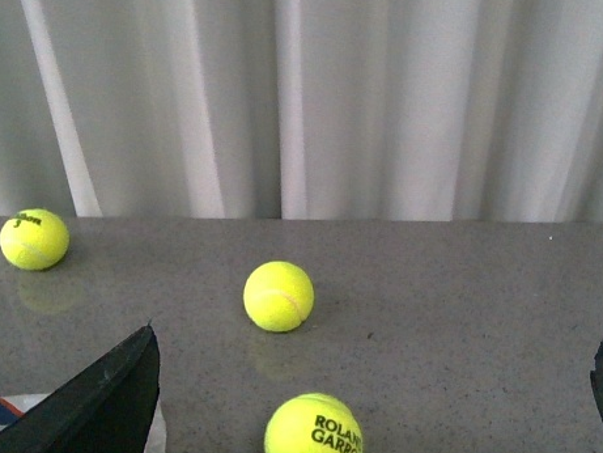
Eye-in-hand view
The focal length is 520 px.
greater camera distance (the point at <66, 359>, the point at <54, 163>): the point at <54, 163>
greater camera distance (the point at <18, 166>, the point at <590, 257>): the point at <18, 166>
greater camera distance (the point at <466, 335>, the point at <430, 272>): the point at <430, 272>
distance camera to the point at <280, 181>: 725 mm
